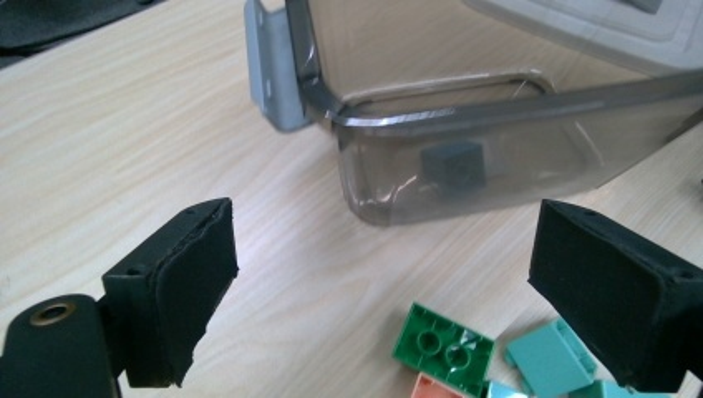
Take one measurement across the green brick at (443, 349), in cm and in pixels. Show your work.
Physical size ≈ 4.8 cm
Endpoints: (402, 330), (487, 371)
Size in the image = √((487 - 402)² + (371 - 330)²) = 94 px
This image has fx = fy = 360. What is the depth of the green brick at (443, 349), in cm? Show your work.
Depth = focal length × physical size / size in the image = 360 × 4.8 / 94 = 18.4 cm
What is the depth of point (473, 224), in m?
0.250
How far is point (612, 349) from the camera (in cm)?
7.1
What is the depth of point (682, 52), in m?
0.316
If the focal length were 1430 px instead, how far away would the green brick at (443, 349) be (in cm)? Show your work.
Depth = focal length × physical size / size in the image = 1430 × 4.8 / 94 = 73.0 cm
